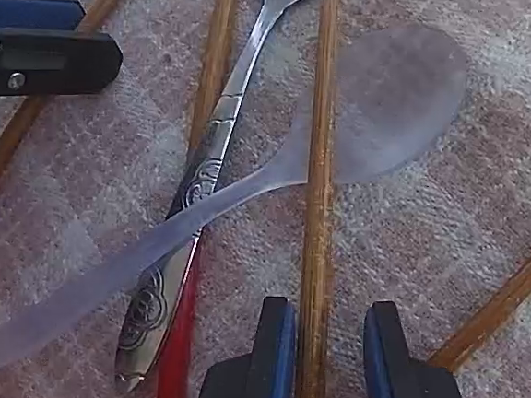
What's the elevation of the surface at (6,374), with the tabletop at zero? About 0.0cm
